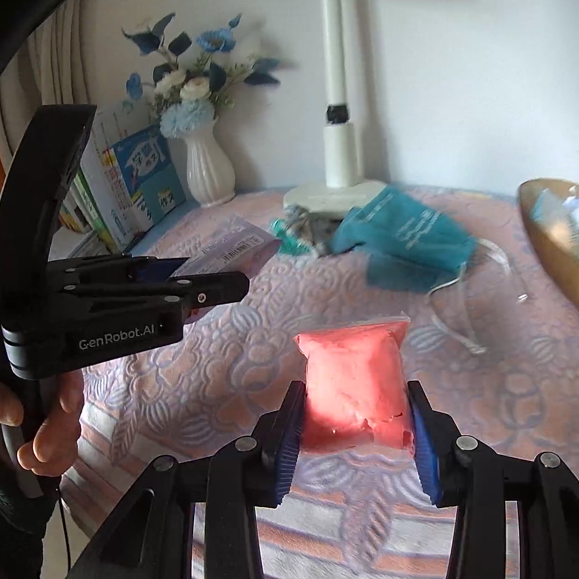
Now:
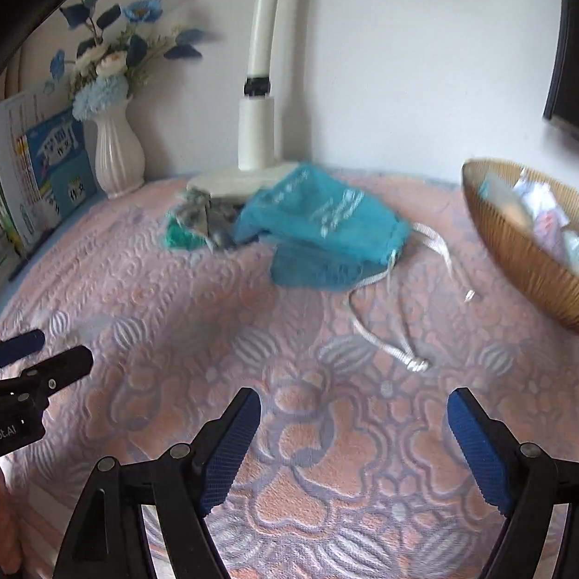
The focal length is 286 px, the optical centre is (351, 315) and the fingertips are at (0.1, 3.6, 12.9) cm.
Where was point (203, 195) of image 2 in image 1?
[305, 211]
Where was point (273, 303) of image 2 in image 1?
[369, 300]
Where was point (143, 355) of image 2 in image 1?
[261, 336]
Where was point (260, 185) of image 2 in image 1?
[350, 202]
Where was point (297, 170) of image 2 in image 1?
[384, 192]
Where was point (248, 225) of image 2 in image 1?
[345, 238]
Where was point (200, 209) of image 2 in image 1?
[305, 223]
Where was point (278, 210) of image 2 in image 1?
[370, 226]
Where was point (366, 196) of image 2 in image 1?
[441, 215]
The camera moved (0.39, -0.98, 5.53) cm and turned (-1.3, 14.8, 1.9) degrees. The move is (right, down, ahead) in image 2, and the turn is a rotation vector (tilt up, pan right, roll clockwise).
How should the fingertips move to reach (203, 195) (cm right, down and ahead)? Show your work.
In image 1: (305, 211)
Lens distortion: too large to triangulate
Depth ≈ 20.5 cm
Right of the camera ≈ -12.7 cm
Down from the camera ≈ -10.2 cm
Offset = (right, down, depth) - fingertips = (-12.7, -10.2, 20.5) - (0.1, 3.6, 12.9) = (-12.8, -13.8, 7.6) cm
Between the fingers? no
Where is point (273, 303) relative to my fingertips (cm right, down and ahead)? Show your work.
In image 1: (369, 300)
Lens distortion: too large to triangulate
Depth ≈ 18.4 cm
Right of the camera ≈ -5.2 cm
Down from the camera ≈ -0.8 cm
Offset = (right, down, depth) - fingertips = (-5.2, -0.8, 18.4) - (0.1, 3.6, 12.9) = (-5.3, -4.4, 5.5) cm
Between the fingers? no
